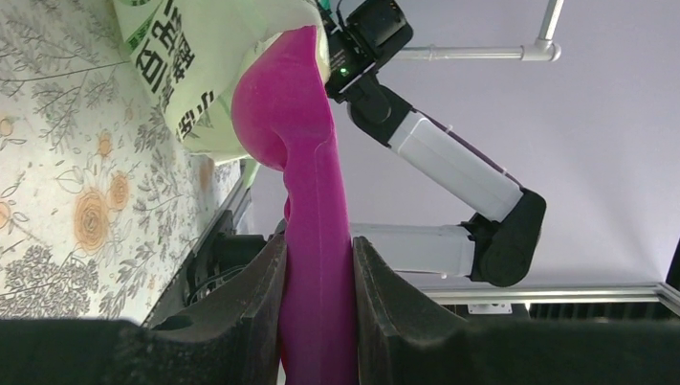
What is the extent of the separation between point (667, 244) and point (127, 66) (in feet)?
3.590

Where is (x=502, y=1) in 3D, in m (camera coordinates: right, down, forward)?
(0.296, -0.348, 0.752)

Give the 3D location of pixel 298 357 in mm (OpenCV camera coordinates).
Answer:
(-11, 43, 106)

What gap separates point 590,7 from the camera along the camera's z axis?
75.2 cm

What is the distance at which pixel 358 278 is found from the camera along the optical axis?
4.21 inches

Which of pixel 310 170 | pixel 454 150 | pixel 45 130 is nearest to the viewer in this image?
pixel 310 170

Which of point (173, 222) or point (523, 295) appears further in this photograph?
point (523, 295)

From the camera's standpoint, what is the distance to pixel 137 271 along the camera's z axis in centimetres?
32.5

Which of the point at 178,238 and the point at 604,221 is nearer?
the point at 178,238

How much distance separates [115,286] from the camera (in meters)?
0.290

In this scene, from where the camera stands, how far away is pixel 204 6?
0.793 feet

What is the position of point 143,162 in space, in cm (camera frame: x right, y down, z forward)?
(-16.7, -2.6, 34.2)

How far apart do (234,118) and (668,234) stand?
3.475 ft

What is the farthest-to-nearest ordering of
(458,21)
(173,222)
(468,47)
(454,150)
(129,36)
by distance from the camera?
(458,21)
(468,47)
(454,150)
(173,222)
(129,36)

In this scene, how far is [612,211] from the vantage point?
89.0 cm

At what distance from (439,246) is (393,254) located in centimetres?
5.9

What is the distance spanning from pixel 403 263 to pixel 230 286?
0.463 m

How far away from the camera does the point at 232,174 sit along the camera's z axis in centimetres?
68.9

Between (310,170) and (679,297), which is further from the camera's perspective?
(679,297)

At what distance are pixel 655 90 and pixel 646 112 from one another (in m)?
0.043

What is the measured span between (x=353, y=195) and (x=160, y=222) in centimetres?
53.2

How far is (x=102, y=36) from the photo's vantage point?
0.277 m

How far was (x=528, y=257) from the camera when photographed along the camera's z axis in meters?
0.521
